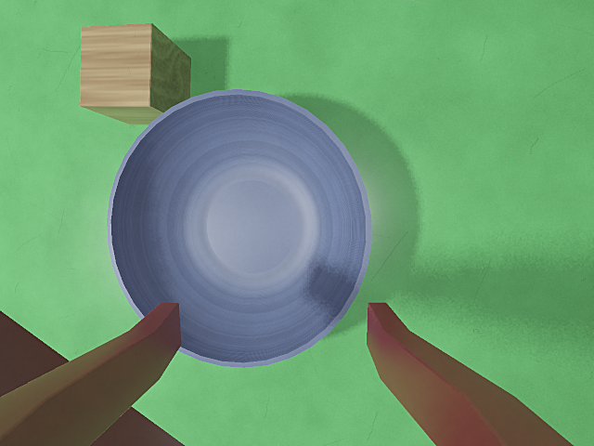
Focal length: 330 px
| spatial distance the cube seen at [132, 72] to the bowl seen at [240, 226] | 112 millimetres |
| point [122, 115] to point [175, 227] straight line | 80 millimetres |
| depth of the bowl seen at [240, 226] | 231 millimetres |
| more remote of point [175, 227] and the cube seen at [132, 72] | point [175, 227] |
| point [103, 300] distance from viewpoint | 257 millimetres |
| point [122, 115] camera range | 219 millimetres |
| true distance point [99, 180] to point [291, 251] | 157 millimetres |
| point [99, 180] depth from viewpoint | 253 millimetres |
